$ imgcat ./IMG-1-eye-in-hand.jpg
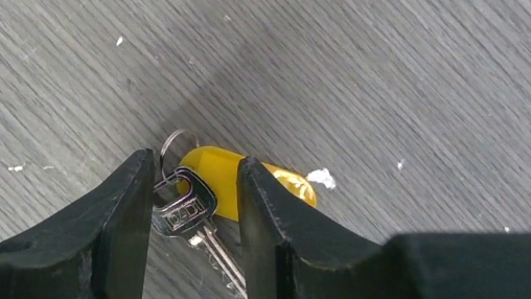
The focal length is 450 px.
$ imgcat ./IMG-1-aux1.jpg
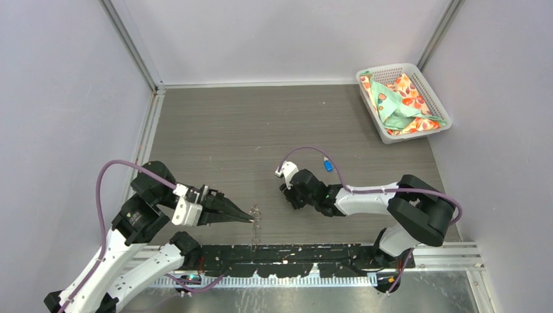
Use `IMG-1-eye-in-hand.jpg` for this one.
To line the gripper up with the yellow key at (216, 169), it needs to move 0.008 m right.
